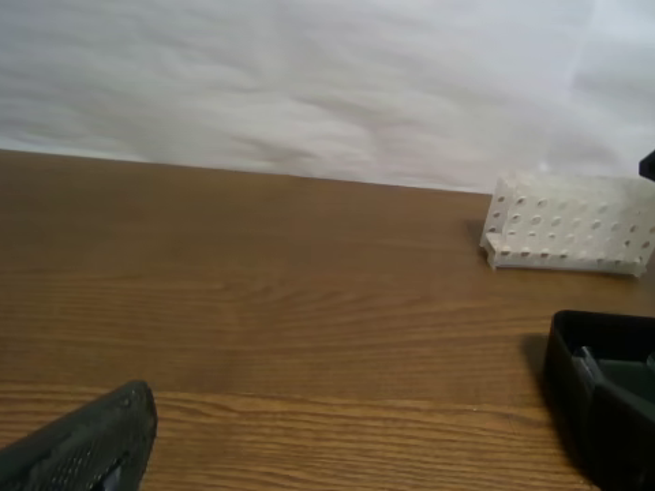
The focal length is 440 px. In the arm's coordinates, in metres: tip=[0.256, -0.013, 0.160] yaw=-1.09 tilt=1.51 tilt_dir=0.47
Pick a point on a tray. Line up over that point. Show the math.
Tray: pixel (581, 375)
Where the gripper would land: below the image
Offset right in the image ≈ 0.152 m
Offset up in the image ≈ 0.146 m
Image right, in the arm's axes = (cos(yaw), sin(yaw)) = (cos(-1.09), sin(-1.09)) = (0.462, -0.887)
Image up, in the arm's axes = (-sin(yaw), cos(yaw)) = (0.887, 0.462)
Move = offset right * image right + offset up * image up = 0.152 * (0.462, -0.887) + 0.146 * (0.887, 0.462) = (0.200, -0.067) m
Goal = tip + move = (0.256, -0.013) + (0.200, -0.067) = (0.456, -0.080) m
Length of the move = sqrt(0.200^2 + (-0.067)^2) = 0.211 m
Lined up before the move (within 0.02 m)? 0.211 >= 0.02, so no
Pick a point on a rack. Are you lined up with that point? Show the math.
Rack: pixel (575, 224)
Where the gripper would land: below the image
Offset right in the image ≈ 0.218 m
Offset up in the image ≈ 0.347 m
Image right, in the arm's axes = (cos(yaw), sin(yaw)) = (cos(-1.09), sin(-1.09)) = (0.462, -0.887)
Image up, in the arm's axes = (-sin(yaw), cos(yaw)) = (0.887, 0.462)
Move = offset right * image right + offset up * image up = 0.218 * (0.462, -0.887) + 0.347 * (0.887, 0.462) = (0.409, -0.033) m
Goal = tip + move = (0.256, -0.013) + (0.409, -0.033) = (0.665, -0.046) m
Length of the move = sqrt(0.409^2 + (-0.033)^2) = 0.410 m
Lined up (within 0.02 m)? 0.410 >= 0.02, so no
